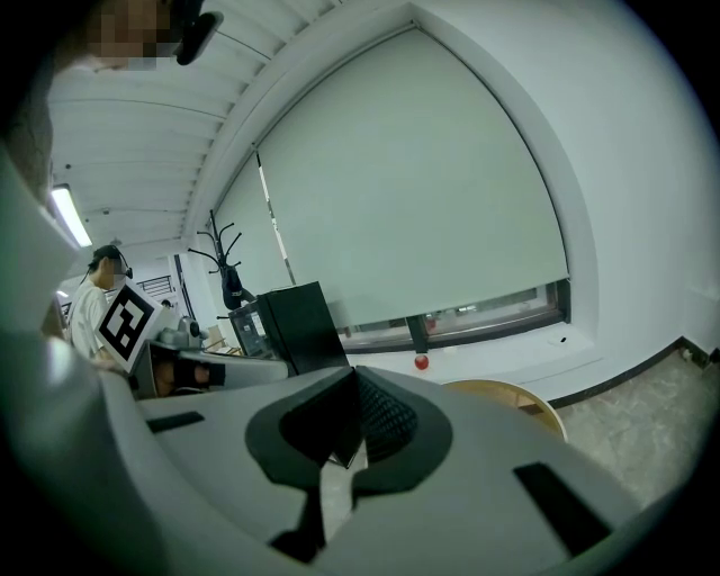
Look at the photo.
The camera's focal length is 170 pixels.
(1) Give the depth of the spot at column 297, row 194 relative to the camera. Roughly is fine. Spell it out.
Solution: one hundred sixteen centimetres
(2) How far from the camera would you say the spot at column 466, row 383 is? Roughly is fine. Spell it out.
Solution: fifty-seven centimetres
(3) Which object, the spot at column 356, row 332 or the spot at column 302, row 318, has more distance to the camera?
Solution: the spot at column 356, row 332
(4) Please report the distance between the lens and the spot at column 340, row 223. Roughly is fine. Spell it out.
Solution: one hundred four centimetres
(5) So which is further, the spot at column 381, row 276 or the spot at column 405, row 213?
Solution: the spot at column 381, row 276
